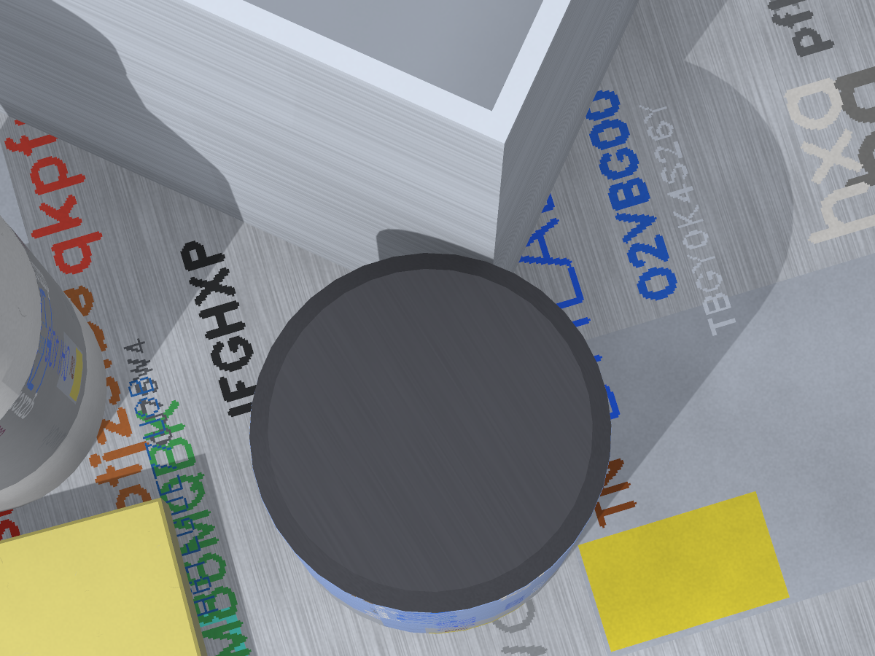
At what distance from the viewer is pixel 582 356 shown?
59.8cm

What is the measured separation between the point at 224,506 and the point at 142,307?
0.052m

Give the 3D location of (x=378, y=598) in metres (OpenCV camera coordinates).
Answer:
(-0.012, 0.055, 0.592)

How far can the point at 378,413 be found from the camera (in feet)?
1.952

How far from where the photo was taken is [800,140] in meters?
0.715

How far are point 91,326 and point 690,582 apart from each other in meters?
0.157

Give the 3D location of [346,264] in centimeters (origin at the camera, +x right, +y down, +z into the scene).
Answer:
(-2.2, -1.5, 70.5)

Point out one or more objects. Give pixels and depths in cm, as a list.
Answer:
- can (430, 440): 59.4 cm

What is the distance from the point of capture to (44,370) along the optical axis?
0.607m

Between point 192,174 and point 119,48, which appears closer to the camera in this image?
point 119,48

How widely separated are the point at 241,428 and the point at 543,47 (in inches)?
9.18

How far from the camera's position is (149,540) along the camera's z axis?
26.75 inches

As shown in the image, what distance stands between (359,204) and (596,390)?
0.064m

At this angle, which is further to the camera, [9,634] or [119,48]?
[9,634]

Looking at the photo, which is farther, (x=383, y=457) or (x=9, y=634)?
(x=9, y=634)

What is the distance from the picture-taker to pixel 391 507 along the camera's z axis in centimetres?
59.2

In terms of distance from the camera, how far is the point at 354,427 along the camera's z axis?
59.5cm

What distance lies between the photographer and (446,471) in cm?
59.3
